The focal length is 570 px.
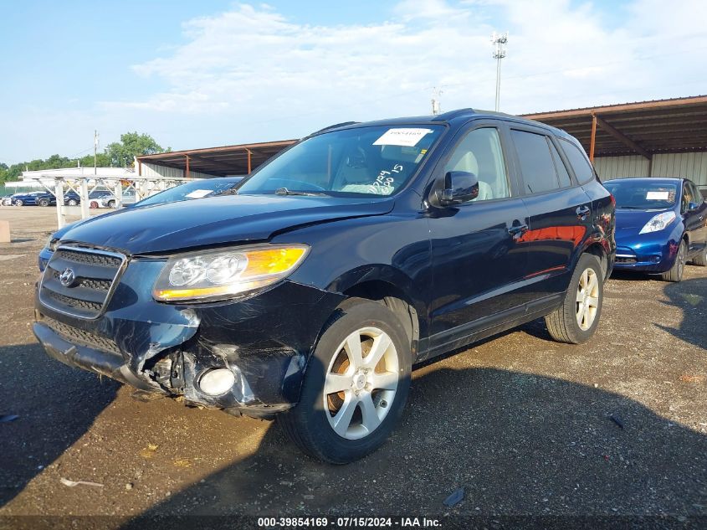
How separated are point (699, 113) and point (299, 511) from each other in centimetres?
2079

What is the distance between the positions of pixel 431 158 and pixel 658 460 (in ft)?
6.62

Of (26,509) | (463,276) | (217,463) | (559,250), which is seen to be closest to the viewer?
(26,509)

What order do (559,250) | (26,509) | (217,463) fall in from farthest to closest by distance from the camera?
(559,250)
(217,463)
(26,509)

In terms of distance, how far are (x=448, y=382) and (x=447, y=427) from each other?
0.75m

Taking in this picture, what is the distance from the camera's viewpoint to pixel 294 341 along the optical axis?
2.50 meters

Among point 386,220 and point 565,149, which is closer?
point 386,220

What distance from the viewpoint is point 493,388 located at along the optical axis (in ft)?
12.8

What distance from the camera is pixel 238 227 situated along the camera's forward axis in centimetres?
260

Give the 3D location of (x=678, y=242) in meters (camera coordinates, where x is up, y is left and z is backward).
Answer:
(0.32, -4.58, -8.07)

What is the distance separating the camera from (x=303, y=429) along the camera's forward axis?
260 centimetres

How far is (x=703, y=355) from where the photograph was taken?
4.68 metres

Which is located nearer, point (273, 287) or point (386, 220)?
point (273, 287)

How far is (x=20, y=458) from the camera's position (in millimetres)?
2832

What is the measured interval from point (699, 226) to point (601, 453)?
25.7 feet

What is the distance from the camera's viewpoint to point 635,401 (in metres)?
3.70

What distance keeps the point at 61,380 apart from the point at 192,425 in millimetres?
1251

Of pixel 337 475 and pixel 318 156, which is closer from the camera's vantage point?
pixel 337 475

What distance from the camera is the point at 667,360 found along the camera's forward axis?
4566 millimetres

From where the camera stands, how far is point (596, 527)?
7.70 feet

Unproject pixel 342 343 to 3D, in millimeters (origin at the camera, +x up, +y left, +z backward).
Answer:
(-371, 51, -2707)

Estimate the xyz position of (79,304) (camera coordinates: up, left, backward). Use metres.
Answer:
(-0.19, 1.29, -2.70)

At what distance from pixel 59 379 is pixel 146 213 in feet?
5.54
